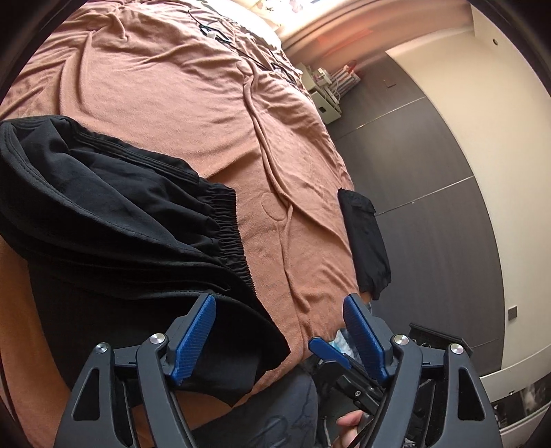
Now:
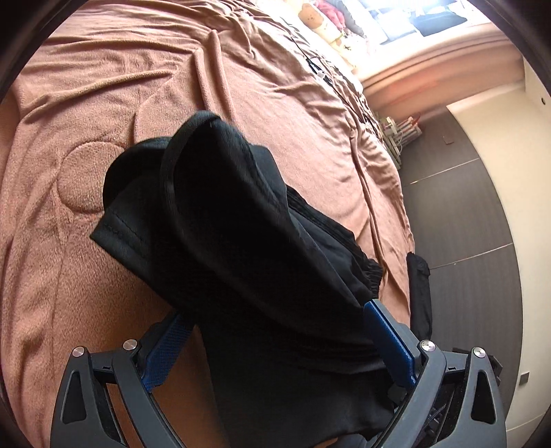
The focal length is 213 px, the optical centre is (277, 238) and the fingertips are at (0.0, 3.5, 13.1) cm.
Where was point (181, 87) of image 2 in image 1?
[47, 94]
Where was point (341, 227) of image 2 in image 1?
[167, 157]
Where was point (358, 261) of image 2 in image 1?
[184, 187]
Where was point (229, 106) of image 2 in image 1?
[82, 93]
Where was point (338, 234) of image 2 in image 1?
[157, 164]
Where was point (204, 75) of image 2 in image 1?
[65, 77]
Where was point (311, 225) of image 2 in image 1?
[110, 160]
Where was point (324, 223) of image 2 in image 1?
[135, 154]
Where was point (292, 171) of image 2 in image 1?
[138, 125]
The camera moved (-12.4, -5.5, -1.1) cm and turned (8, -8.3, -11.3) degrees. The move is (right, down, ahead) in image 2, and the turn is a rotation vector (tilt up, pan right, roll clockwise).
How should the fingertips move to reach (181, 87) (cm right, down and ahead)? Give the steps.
Match in image 1: (47, 94)
Lens distortion: too large to triangulate
Depth by eye ≈ 15.2 cm
Right of the camera ≈ -9.4 cm
Down from the camera ≈ -14.8 cm
Offset = (right, down, depth) − fingertips = (-9.4, -14.8, 15.2) − (0.0, 3.5, 13.1) = (-9.4, -18.3, 2.1) cm
Between the fingers? no
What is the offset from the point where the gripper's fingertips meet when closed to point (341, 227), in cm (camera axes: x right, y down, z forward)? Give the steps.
Match in image 1: (167, 157)
Lens distortion: too large to triangulate
Depth by eye ≈ 19.7 cm
Right of the camera ≈ 6.1 cm
Down from the camera ≈ -1.1 cm
Offset = (right, down, depth) − fingertips = (6.1, -1.1, 19.7) − (0.0, 3.5, 13.1) = (6.1, -4.6, 6.6) cm
Between the fingers? no
